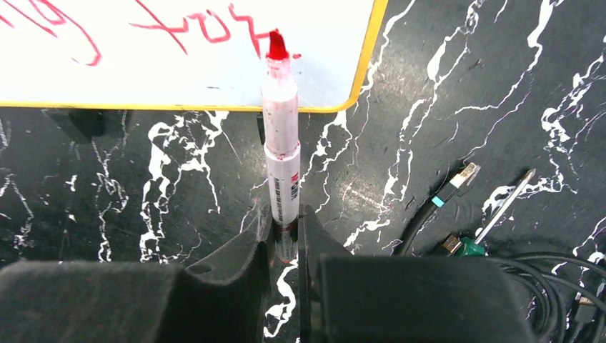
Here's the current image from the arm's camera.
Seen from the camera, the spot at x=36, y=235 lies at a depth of 29.3 centimeters.
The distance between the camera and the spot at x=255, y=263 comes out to 7.9 centimeters.
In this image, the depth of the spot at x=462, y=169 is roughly 25.4 centimeters.
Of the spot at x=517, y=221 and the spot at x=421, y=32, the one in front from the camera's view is the spot at x=421, y=32.
